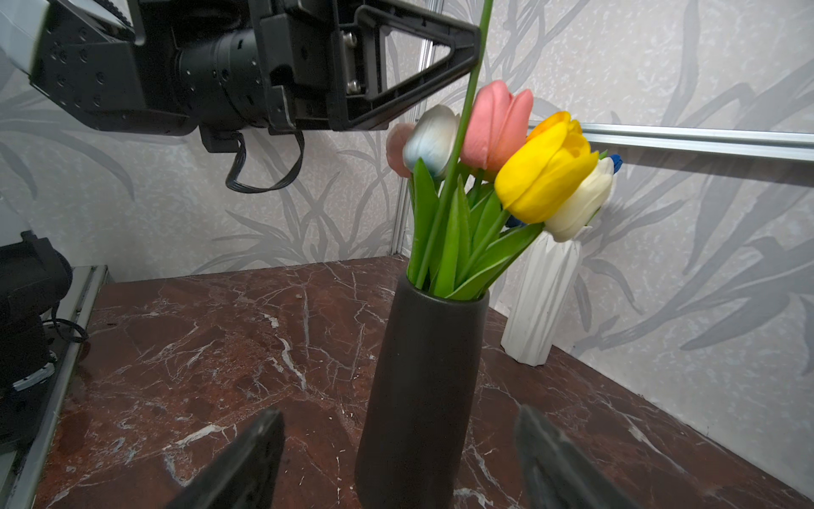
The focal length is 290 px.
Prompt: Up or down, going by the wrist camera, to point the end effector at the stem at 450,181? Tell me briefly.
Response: Needs to go up.

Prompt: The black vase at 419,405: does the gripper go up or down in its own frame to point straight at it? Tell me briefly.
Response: The gripper should go down.

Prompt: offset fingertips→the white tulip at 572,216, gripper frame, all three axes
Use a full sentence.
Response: The fingertips need to go 10.0 cm right, 3.5 cm up and 8.9 cm forward.

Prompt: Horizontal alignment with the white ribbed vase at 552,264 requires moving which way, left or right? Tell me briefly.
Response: That's right.

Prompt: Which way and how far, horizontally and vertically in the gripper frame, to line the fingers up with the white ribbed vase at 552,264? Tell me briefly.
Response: Go 25.5 cm right and 12.8 cm down.

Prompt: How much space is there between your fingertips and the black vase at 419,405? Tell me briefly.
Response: Estimated at 12.8 cm.

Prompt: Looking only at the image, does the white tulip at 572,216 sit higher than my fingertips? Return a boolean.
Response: True.

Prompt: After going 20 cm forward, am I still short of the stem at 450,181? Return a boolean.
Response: false

